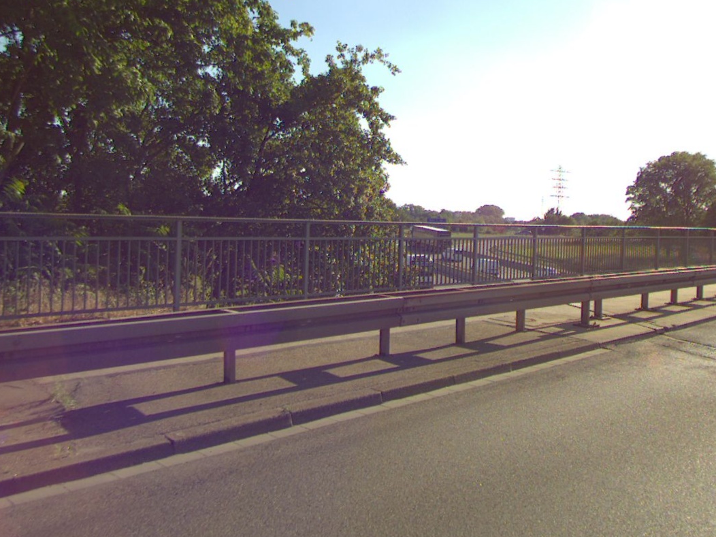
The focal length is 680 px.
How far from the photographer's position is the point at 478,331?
342 inches

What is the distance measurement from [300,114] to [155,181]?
3489mm

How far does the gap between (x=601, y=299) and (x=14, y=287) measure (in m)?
8.58

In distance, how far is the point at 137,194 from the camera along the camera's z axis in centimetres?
1289

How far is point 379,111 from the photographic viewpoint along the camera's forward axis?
13813 millimetres

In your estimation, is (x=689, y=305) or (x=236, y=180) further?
(x=236, y=180)

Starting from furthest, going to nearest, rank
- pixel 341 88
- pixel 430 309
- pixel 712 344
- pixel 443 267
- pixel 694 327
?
pixel 341 88 → pixel 443 267 → pixel 694 327 → pixel 712 344 → pixel 430 309

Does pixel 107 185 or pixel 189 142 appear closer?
pixel 107 185

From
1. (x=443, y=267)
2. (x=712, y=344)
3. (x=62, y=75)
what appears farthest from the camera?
(x=443, y=267)

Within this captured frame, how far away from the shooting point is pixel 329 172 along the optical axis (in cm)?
1442

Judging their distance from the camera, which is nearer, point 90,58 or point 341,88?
point 90,58

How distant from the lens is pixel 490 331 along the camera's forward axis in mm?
8676

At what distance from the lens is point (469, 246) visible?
13854 millimetres

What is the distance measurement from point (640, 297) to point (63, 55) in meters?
10.6

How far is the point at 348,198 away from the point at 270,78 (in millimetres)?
3037

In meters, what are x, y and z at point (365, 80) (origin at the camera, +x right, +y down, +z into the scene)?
(0.16, -3.90, 14.40)

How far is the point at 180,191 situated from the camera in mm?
12997

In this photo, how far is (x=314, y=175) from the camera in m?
15.5

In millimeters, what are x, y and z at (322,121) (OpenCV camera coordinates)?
(-825, -3263, 15397)

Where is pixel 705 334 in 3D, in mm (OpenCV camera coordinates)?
(4773, 855, 9692)

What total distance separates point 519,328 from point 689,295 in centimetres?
631

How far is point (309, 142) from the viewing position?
16057mm

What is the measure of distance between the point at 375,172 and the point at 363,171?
67.6 inches
